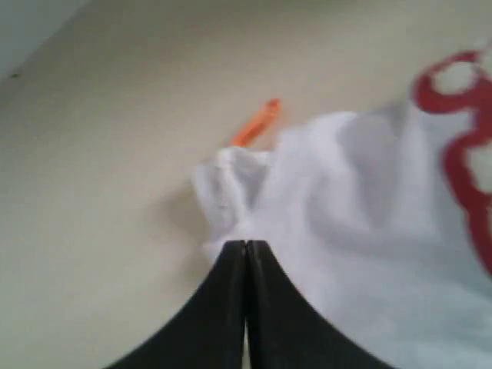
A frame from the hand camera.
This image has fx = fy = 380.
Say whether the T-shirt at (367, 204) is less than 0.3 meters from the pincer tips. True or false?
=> True.
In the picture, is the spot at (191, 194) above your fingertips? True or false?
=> True.
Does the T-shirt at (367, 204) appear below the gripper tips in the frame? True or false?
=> False.
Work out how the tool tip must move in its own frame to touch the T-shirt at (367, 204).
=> Right 0.079 meters; down 0.038 meters; forward 0.123 meters.
